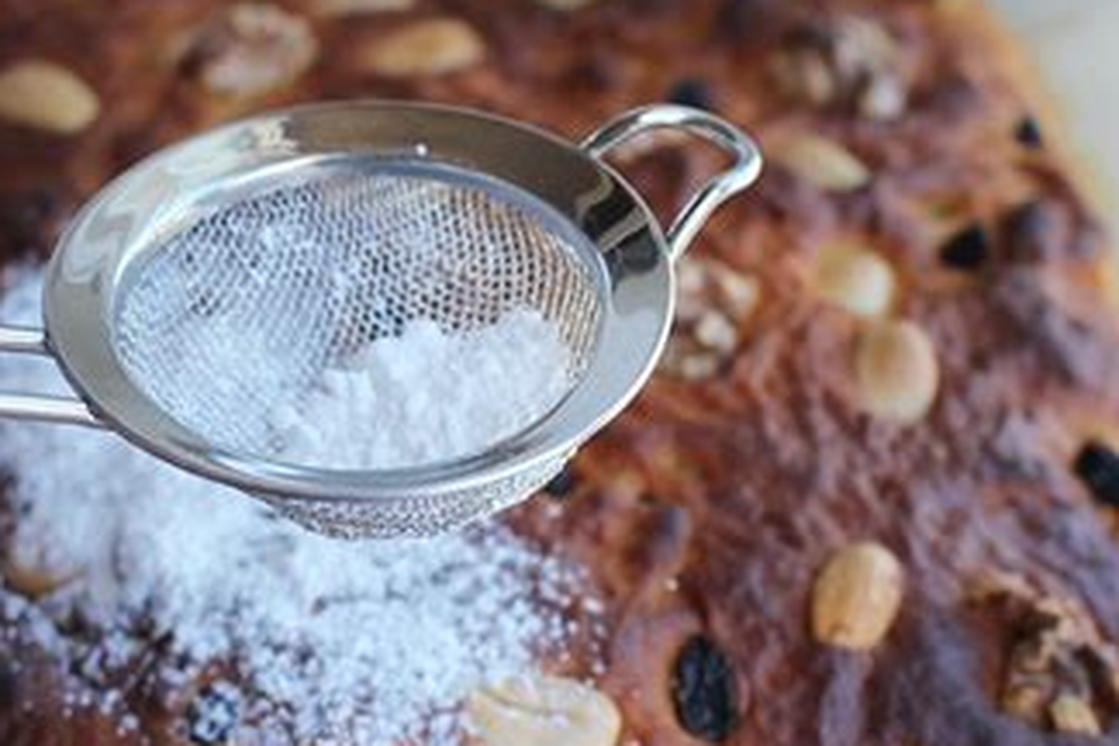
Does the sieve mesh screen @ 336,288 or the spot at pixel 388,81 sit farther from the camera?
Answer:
The spot at pixel 388,81.
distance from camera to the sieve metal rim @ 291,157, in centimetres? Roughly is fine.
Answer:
42 centimetres.
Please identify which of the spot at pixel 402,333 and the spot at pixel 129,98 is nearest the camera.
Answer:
The spot at pixel 402,333.
